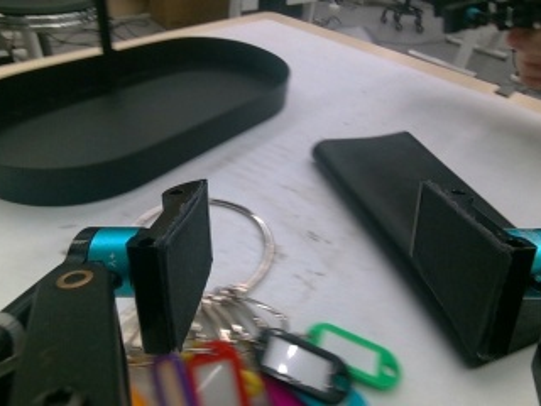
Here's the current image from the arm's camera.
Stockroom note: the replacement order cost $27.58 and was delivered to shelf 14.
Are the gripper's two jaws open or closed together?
Open

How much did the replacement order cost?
$27.58

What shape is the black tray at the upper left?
It is a long oval with rounded ends and a low rim.

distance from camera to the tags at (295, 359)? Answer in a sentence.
The camera sees the tags at (295, 359) at a depth of 16.1 centimetres.

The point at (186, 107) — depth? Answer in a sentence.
The scene depth at the point at (186, 107) is 35.3 centimetres.

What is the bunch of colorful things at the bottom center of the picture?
Key tags on a ring

